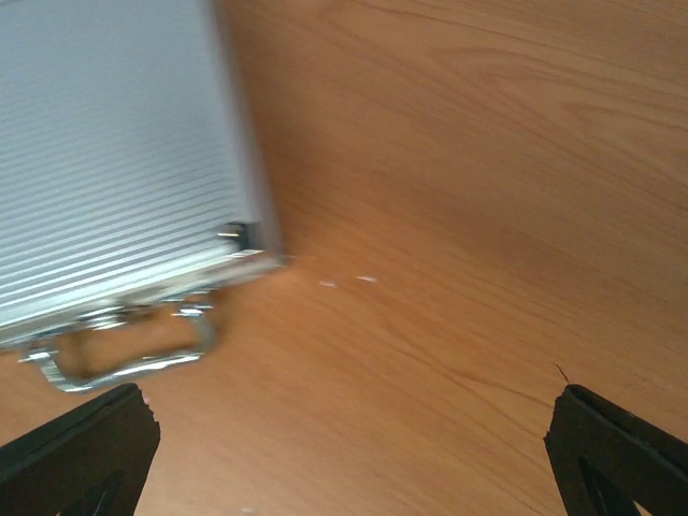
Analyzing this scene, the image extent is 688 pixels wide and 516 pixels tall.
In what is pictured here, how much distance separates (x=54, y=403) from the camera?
0.27 m

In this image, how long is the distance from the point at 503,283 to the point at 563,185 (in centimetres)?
7.7

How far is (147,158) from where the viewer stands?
22.7 centimetres

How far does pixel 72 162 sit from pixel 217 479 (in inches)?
7.87

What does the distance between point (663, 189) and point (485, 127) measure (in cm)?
11.9

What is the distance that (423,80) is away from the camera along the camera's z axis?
296 millimetres

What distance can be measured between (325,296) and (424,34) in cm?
20.1

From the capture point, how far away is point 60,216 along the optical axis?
22.5 centimetres

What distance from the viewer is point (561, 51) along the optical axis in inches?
11.46

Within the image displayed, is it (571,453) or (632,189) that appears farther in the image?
(632,189)

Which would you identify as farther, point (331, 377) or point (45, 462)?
point (331, 377)

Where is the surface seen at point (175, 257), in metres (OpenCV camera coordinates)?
(-0.088, 0.000, 0.219)

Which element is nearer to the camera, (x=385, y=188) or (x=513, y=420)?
(x=513, y=420)

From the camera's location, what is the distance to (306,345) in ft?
0.86

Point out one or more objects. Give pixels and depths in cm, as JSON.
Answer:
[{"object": "case", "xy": [114, 151], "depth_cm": 22.9}]

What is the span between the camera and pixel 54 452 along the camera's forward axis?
6.3 centimetres

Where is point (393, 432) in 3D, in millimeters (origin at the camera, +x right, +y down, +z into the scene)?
(29, 104, 248)

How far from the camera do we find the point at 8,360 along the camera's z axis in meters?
0.27
